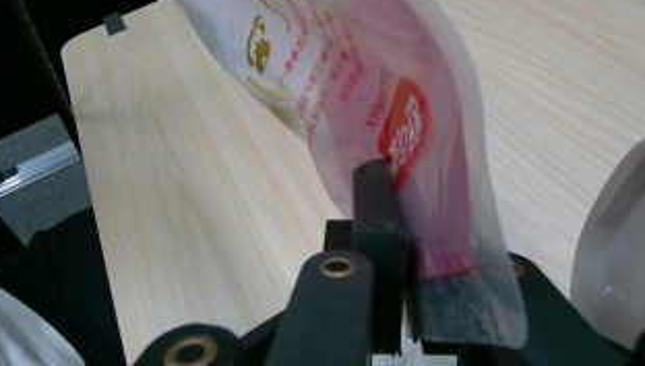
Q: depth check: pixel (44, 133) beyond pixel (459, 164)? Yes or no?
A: yes
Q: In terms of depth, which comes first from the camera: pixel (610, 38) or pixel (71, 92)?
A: pixel (610, 38)
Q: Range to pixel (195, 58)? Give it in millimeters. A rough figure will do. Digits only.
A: 461
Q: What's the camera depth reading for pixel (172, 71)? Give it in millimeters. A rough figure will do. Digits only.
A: 459
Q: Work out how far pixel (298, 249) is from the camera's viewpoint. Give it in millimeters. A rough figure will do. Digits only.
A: 304
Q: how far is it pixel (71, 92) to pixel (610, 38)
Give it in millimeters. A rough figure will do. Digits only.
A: 513
